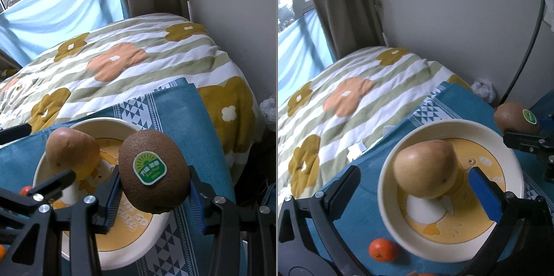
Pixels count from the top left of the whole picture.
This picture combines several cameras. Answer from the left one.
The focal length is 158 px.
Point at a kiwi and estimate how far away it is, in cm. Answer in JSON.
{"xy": [154, 170], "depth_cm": 9.4}
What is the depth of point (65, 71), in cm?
70.1
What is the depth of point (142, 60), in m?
0.635
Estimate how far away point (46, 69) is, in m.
0.794
